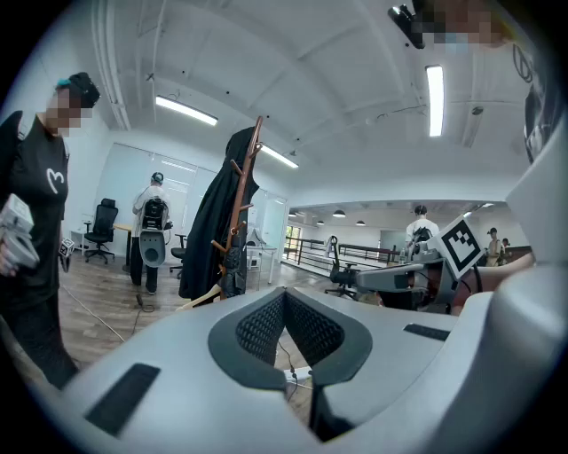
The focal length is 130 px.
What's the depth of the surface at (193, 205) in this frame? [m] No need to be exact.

2.99

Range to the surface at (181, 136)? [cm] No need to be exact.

252

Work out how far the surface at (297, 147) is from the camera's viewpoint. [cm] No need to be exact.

369

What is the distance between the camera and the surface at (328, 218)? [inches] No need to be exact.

201

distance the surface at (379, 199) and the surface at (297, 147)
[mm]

2748

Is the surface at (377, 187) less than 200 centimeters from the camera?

No

